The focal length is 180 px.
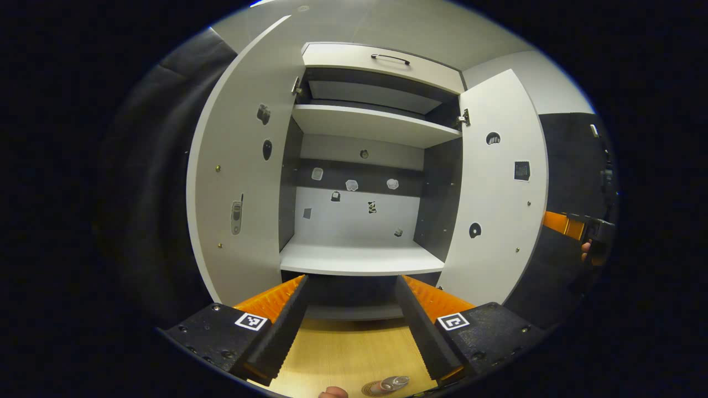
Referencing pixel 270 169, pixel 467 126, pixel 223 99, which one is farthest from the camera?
pixel 467 126

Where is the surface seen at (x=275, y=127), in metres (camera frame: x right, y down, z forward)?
(-0.147, -0.159, 0.285)

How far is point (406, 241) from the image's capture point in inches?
26.30

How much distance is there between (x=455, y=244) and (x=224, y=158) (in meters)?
0.515

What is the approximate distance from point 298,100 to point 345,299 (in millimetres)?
744

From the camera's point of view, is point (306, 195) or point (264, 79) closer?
point (264, 79)

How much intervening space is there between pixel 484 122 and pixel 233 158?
0.502 meters

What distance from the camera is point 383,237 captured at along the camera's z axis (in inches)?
27.00

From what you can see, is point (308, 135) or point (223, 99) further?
point (308, 135)

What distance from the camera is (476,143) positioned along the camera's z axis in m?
0.340

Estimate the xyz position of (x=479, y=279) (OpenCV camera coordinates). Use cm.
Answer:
(27.5, 19.4, 27.9)

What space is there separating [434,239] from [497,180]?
32.1 centimetres

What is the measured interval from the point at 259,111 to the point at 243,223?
18.8 cm

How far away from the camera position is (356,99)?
573mm

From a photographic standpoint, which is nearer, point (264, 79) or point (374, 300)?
point (264, 79)

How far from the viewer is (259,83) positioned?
0.556 feet

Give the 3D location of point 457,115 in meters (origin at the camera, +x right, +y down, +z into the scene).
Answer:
(0.310, -0.292, 0.403)

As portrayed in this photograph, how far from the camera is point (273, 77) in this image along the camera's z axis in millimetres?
202

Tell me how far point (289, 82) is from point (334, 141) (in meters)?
0.355

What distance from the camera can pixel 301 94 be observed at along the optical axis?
1.210ft

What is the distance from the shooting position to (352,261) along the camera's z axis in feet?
1.533

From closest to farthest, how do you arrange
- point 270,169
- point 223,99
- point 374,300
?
point 223,99 < point 270,169 < point 374,300

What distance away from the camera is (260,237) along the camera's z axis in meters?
0.277
